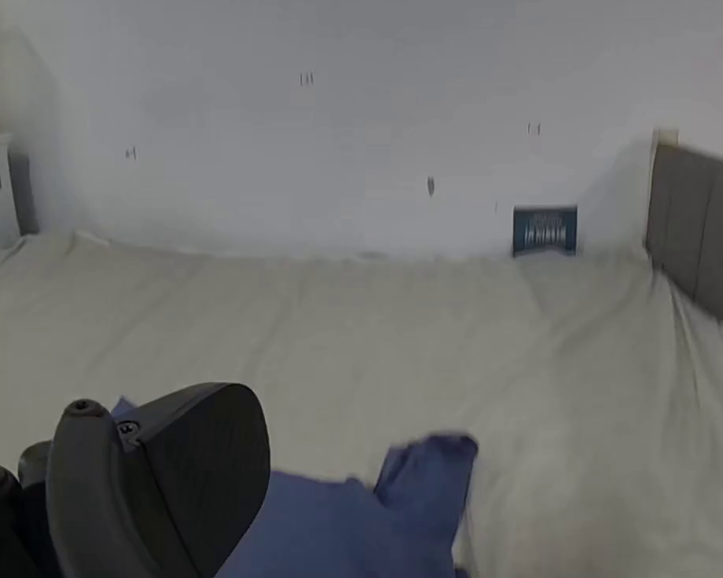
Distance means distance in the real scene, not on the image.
Q: So how far is the spot at pixel column 710, row 302 from the spot at pixel column 368, row 506? Tell me briefly.
A: Close to 67.2 cm.
Q: What's the z-distance of the spot at pixel column 514, row 463 from the camera? Tell me briefly.
A: It's roughly 50.8 cm from the lens.
Q: Estimate how far from the lens the spot at pixel column 230, row 142 is. Tell me briefly.
A: 124.7 cm or so.
Q: What's the difference between how far the spot at pixel column 710, row 302 is and how far the spot at pixel column 545, row 561 is from the camera? Tell me briefly.
A: 25.8 cm behind.
Q: Can you tell how much farther the camera is from the spot at pixel column 572, row 80 than from the spot at pixel column 348, row 397? Tell me briefly.
A: Depth difference is 28.3 cm.
